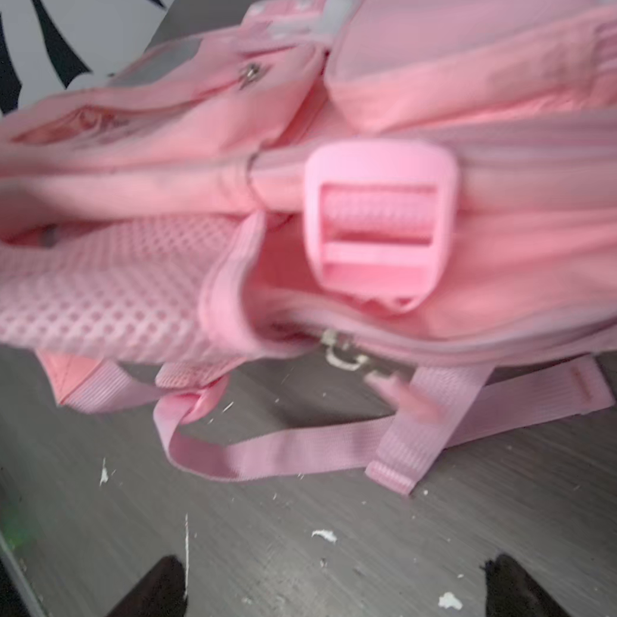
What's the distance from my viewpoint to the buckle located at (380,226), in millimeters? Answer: Estimated at 97 millimeters.
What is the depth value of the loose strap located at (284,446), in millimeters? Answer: The depth is 266 millimeters.
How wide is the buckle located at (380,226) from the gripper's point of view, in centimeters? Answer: Roughly 3.6 centimeters.
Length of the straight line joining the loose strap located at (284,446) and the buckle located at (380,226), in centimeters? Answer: I get 19.8 centimeters.
